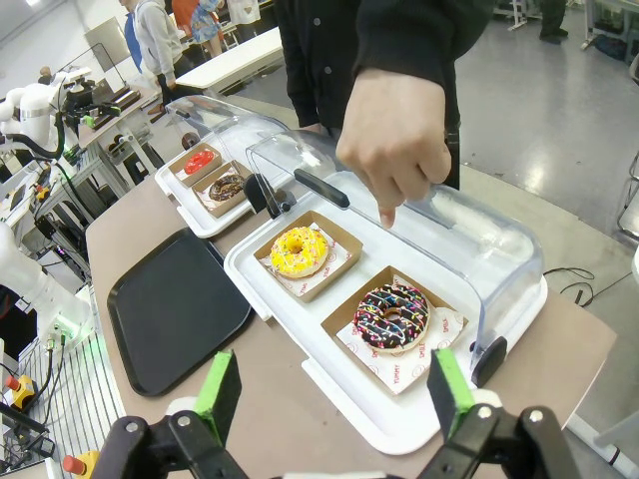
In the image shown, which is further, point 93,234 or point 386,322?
point 93,234

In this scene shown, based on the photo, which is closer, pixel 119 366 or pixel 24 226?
pixel 119 366

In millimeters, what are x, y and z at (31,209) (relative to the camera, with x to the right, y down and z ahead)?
(-1895, -281, 1914)

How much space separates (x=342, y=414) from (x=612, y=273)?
45.59 inches

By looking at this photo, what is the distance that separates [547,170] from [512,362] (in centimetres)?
142.9

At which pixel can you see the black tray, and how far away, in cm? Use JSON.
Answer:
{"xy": [175, 310], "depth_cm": 65.6}

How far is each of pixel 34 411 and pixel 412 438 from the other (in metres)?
0.986

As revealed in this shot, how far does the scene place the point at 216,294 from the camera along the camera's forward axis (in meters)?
0.636

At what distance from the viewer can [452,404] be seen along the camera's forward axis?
0.328 ft

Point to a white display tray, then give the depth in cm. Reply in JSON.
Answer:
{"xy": [305, 334], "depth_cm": 49.5}

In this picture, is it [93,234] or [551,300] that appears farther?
[93,234]

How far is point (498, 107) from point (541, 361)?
196.5 cm

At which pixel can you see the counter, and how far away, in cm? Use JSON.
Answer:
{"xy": [285, 413], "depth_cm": 44.3}

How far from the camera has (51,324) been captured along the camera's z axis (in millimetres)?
822

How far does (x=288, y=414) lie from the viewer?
1.441 feet

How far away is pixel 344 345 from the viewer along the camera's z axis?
0.452 meters

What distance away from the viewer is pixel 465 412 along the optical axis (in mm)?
94

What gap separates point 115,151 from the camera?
2.140 metres

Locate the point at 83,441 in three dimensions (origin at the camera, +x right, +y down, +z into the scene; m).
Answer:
(-0.501, 0.415, 0.601)

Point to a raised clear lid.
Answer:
(469,235)

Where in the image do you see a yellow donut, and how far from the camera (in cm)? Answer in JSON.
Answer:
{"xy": [301, 250], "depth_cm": 57.0}

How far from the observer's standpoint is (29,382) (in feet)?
2.478
